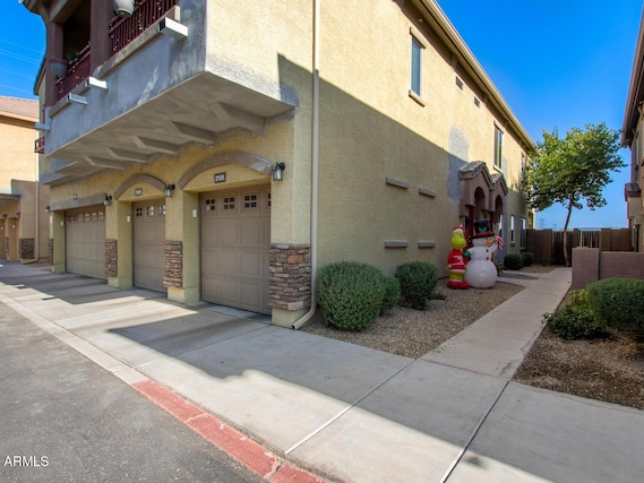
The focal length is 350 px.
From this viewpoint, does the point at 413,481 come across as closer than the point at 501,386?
Yes

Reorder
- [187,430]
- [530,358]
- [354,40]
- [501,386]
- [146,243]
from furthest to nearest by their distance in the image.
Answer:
1. [146,243]
2. [354,40]
3. [530,358]
4. [501,386]
5. [187,430]

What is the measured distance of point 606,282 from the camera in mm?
4770

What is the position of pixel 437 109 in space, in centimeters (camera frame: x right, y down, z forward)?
(368, -420, 1098)

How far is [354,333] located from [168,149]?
19.2 ft

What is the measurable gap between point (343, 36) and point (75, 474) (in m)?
7.70

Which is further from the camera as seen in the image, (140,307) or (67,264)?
(67,264)

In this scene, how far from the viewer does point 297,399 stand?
3571mm

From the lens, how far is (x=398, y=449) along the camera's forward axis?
2726mm

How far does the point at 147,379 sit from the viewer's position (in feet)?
13.7

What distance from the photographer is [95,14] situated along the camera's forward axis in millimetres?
7579

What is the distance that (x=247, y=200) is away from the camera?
7.58m

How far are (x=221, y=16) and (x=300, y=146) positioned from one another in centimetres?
220

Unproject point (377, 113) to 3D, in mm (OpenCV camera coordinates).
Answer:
(1302, -2978, 8086)

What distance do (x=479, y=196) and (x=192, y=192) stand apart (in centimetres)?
1096

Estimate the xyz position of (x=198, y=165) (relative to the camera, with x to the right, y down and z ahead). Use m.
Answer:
(-2.67, -1.65, 7.65)

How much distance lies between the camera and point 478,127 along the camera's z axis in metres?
14.2

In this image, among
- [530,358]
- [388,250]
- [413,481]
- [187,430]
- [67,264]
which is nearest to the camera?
[413,481]

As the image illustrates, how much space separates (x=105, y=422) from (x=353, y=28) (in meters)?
7.85

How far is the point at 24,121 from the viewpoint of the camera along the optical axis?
20188mm

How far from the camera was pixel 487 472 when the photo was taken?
96.1 inches

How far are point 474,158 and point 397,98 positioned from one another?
6.62 metres

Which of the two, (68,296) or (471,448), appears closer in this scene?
(471,448)
